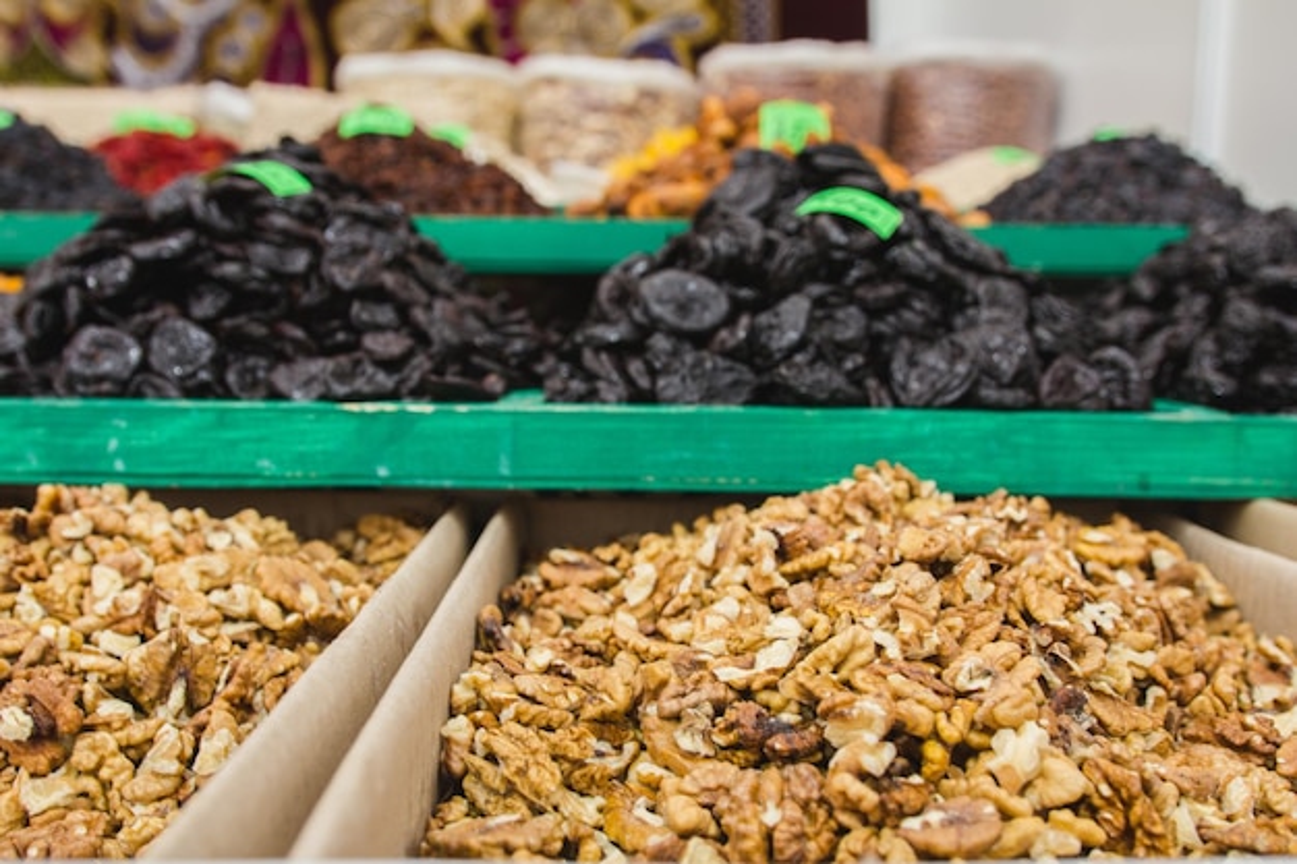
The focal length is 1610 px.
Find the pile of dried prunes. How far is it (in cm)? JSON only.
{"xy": [831, 311], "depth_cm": 73.0}
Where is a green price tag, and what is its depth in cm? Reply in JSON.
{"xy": [856, 208], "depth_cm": 74.8}
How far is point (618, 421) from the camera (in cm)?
69.1
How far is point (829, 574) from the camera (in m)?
0.611
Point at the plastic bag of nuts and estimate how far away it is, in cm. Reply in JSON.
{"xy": [809, 79], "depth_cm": 133.8}
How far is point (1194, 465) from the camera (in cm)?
70.0
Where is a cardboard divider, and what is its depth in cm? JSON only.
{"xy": [315, 703], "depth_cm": 52.2}
